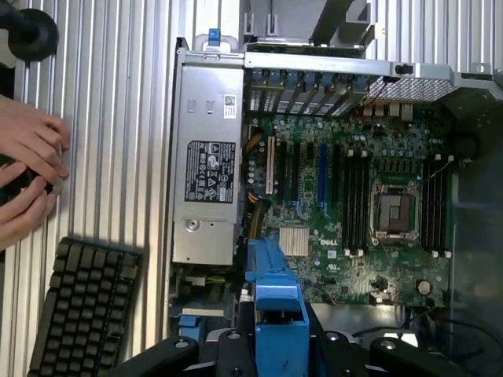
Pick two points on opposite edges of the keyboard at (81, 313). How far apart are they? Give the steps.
Real size ≈ 12.0 cm
Edges: (44, 304), (126, 324)
Size in pixels = √((126 - 44)² + (324 - 304)²) = 84 px
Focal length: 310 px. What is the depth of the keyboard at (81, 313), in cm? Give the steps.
Depth = focal length × real size / size in pixels = 310 × 12.0 / 84 = 44.3 cm
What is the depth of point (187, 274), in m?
0.38
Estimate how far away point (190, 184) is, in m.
0.32
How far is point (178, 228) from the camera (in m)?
0.32
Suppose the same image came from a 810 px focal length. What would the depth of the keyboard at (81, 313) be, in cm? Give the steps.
Depth = focal length × real size / size in pixels = 810 × 12.0 / 84 = 115.7 cm
